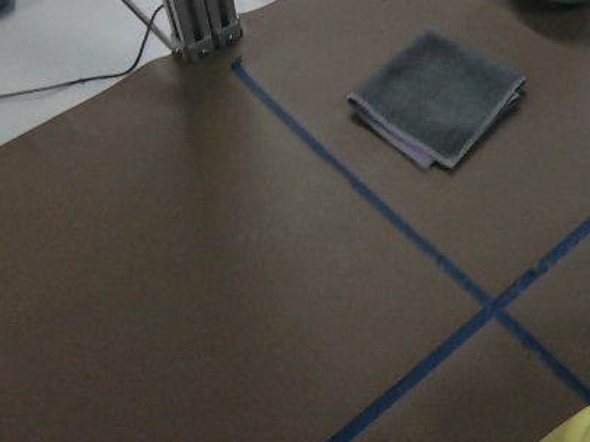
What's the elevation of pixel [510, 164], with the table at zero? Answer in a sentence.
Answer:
It's 0.0 cm up.
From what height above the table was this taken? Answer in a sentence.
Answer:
It's 48.8 cm up.
